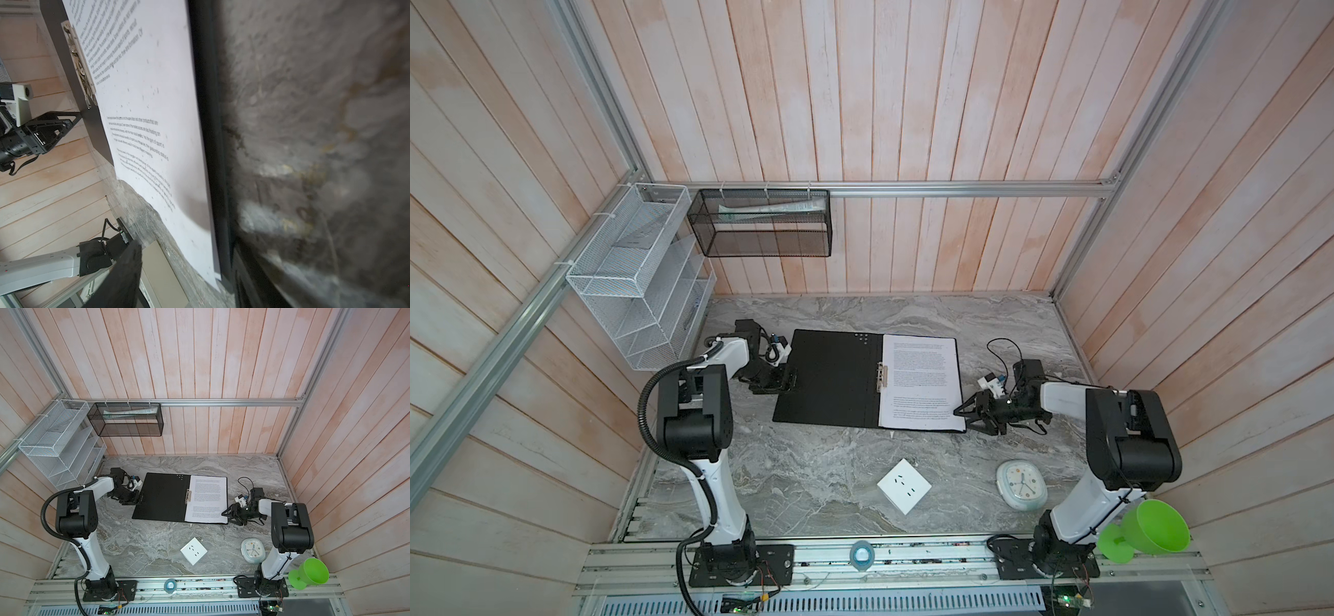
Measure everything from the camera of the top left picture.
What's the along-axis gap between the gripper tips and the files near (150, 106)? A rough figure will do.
4 centimetres
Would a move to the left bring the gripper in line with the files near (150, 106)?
yes
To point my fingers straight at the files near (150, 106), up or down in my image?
up
